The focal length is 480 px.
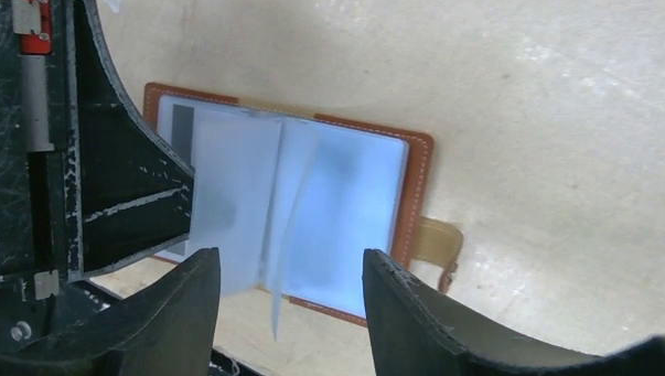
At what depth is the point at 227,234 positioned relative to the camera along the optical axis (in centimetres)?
24.1

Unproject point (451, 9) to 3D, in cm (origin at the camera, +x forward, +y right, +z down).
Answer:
(21.2, 5.1, -7.8)

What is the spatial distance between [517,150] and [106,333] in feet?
0.622

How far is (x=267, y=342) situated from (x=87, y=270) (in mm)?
137

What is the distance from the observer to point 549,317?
231mm

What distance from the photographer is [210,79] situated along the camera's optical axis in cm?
24.9

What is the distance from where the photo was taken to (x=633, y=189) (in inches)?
8.25

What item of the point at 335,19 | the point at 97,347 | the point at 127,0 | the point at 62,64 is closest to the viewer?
the point at 97,347

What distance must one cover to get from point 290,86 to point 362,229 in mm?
79

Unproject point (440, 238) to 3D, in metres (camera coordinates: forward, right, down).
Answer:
(0.235, 0.051, 0.024)

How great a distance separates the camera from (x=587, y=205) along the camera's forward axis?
216mm

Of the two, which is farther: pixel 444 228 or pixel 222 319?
pixel 222 319

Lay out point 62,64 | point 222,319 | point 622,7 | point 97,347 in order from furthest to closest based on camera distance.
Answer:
point 222,319
point 622,7
point 62,64
point 97,347

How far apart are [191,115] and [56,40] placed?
0.113 metres

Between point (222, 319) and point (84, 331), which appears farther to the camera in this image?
point (222, 319)

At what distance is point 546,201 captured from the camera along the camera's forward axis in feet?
0.721

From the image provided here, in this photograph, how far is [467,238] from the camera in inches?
9.18

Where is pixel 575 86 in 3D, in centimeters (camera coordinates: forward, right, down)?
(20.6, 10.1, -4.2)

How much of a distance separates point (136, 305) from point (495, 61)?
0.591 ft

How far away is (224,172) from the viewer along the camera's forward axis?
24.5 centimetres

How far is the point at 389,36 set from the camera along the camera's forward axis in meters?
0.221

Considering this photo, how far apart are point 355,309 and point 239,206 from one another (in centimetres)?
7.9
